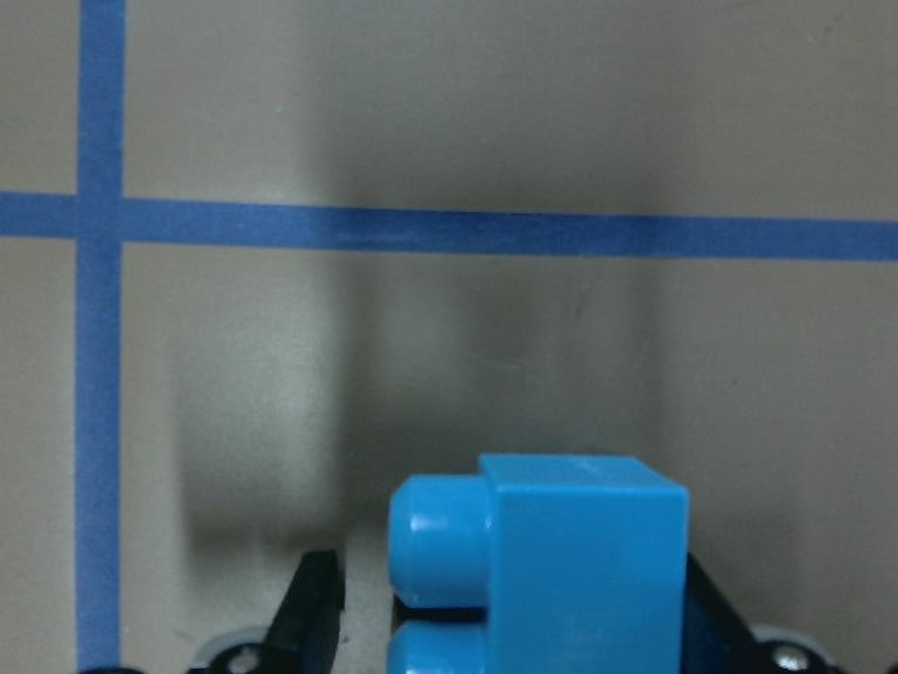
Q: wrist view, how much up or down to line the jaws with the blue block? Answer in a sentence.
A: Nudge it 22 millimetres up.
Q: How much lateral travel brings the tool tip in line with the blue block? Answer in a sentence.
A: I'd say 9 millimetres right.
